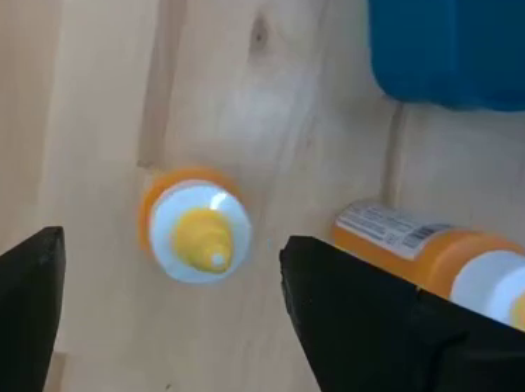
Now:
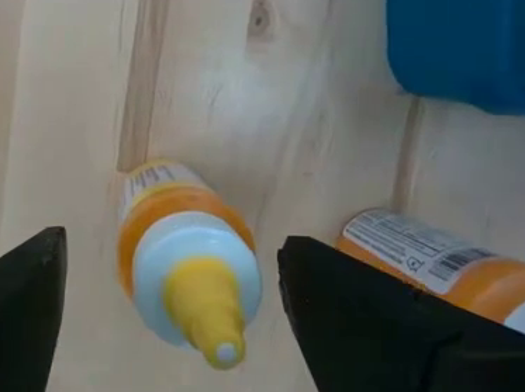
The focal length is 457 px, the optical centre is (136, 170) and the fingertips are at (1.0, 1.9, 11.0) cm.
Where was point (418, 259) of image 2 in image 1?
[395, 234]
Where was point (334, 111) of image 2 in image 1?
[326, 114]
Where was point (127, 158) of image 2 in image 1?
[146, 155]
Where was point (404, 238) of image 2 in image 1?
[385, 220]
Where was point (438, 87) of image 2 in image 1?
[411, 88]
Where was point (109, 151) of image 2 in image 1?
[130, 149]
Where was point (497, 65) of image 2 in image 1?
[449, 66]
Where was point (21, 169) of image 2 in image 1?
[56, 165]
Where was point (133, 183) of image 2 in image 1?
[151, 176]
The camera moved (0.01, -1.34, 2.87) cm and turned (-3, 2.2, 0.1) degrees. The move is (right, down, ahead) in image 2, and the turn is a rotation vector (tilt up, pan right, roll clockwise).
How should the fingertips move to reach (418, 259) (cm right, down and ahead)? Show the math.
Same point in image 1: (395, 234)
Lens distortion: small
Without the rotation = (395, 234) rotated by (3, -2.2, -0.1) degrees = (371, 208)
Disparity in y = 208 - 259 = -51 px
Pixels from centre = 208 - 170 = 38 px
Depth = (focal length * move down - pixels from centre * move ahead) / disparity = (457 * (-1.34) - 38 * 2.87) / (-51) = (-612.38 - 109.06) / (-51) = -721.44 / (-51) = 14.1 cm
Right of the camera = (x - centre x) * depth / focal length = (418 - 136) * 14.1 / 457 = 8.7 cm
Down from the camera = (y - centre y) * depth / focal length = (259 - 170) * 14.1 / 457 = 2.7 cm
Offset = (right, down, depth) - fingertips = (8.7, 2.7, 14.1) - (1.0, 1.9, 11.0) = (7.7, 0.8, 3.1) cm
Between the fingers? no
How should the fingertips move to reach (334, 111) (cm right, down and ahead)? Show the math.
Same point in image 1: (326, 114)
Lens distortion: small
Without the rotation = (326, 114) rotated by (3, -2.2, -0.1) degrees = (307, 90)
Disparity in x = 307 - 334 = -27 px
Pixels from centre = 307 - 136 = 171 px
Depth = (focal length * move right - pixels from centre * move ahead) / disparity = (457 * 0.01 - 171 * 2.87) / (-27) = (4.57 - 490.77) / (-27) = -486.2 / (-27) = 18.0 cm
Right of the camera = (x - centre x) * depth / focal length = (334 - 136) * 18.0 / 457 = 7.8 cm
Down from the camera = (y - centre y) * depth / focal length = (111 - 170) * 18.0 / 457 = -2.3 cm
Offset = (right, down, depth) - fingertips = (7.8, -2.3, 18.0) - (1.0, 1.9, 11.0) = (6.8, -4.2, 7.0) cm
Between the fingers? no
